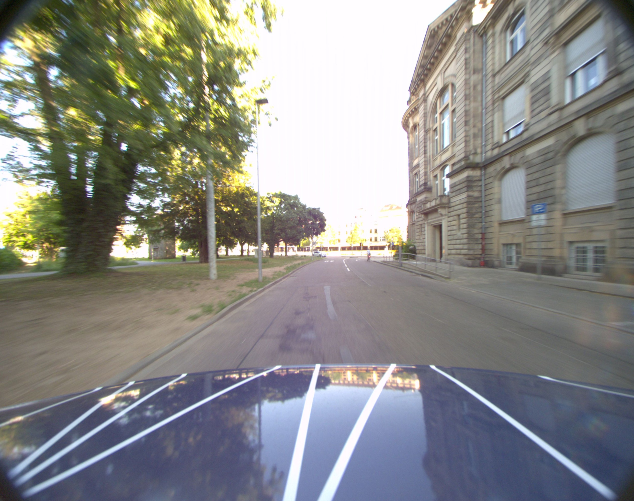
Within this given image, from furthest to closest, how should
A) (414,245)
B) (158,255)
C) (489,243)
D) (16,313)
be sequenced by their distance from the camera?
(158,255) > (414,245) > (489,243) > (16,313)

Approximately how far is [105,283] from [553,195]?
19.3 metres

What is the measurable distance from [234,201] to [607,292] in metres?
22.8

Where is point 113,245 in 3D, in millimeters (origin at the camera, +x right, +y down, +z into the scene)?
(-8424, -313, 9149)

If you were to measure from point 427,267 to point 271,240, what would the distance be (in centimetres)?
2407

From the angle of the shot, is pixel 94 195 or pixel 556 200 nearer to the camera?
pixel 94 195

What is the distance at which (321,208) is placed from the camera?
3599 cm

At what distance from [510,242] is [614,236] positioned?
442 centimetres

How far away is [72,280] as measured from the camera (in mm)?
8426

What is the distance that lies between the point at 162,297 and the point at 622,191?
16347 mm

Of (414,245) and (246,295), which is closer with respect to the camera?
(246,295)

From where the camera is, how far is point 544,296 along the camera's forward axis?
7644 millimetres

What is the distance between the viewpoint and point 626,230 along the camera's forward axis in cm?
777

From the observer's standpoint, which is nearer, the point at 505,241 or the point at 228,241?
the point at 505,241

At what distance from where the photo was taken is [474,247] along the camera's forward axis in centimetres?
1448

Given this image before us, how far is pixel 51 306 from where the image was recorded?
5969 millimetres

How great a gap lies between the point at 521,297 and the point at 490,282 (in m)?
3.04

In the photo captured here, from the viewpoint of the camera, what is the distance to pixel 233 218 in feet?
66.5

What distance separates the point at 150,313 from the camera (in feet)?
18.8

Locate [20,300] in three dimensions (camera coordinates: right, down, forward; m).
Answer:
(-8.28, 1.32, 6.19)

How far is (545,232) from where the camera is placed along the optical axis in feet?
34.7

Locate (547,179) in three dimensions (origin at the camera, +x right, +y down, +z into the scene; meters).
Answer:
(10.80, -3.46, 10.49)

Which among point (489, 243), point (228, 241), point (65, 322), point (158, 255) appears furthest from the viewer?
point (158, 255)
